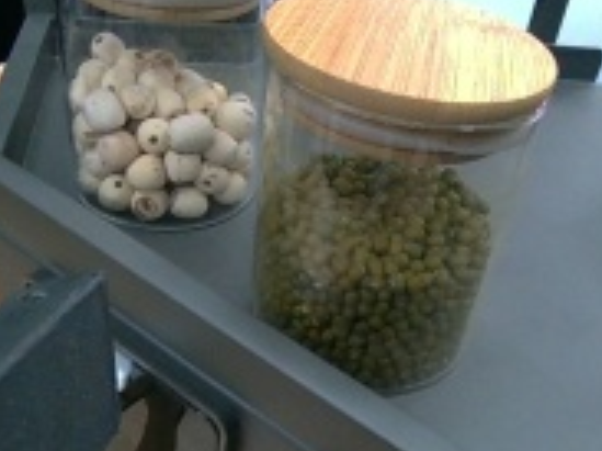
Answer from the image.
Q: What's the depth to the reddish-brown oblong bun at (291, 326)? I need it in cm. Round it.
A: No reddish-brown oblong bun in view, so I can't say.
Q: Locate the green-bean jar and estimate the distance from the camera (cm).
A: (396, 182), 15 cm
